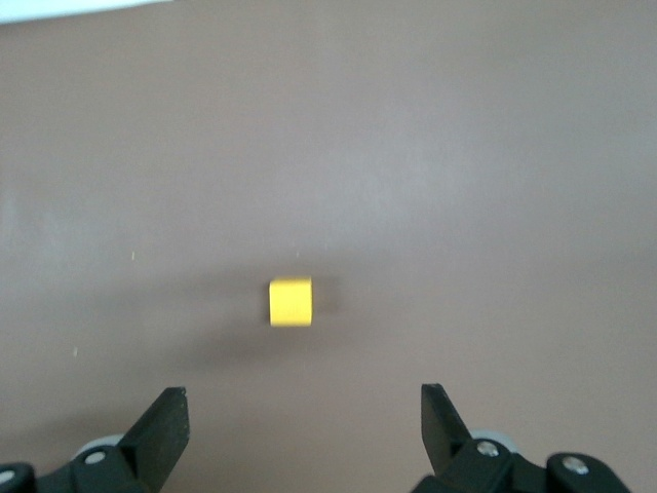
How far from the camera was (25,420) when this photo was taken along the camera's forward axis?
1.728ft

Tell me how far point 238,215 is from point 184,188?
0.08 metres

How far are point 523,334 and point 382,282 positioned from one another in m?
0.20

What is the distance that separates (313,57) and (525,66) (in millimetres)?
276

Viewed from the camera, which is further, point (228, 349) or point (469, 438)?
point (228, 349)

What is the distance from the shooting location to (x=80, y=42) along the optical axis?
0.51m

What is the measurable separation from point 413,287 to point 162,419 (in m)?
0.43

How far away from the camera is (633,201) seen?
1.719 ft

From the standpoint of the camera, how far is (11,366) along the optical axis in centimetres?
52.4

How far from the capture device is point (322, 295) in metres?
0.53

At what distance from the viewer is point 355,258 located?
52.7 centimetres

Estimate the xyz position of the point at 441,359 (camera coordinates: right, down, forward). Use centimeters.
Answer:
(14.9, 15.0, 53.3)

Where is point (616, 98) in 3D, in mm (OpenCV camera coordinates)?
(374, -197, 516)

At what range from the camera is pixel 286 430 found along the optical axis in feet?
1.75

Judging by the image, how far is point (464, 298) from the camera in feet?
1.74

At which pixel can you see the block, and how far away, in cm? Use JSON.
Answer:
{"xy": [290, 302], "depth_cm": 48.5}
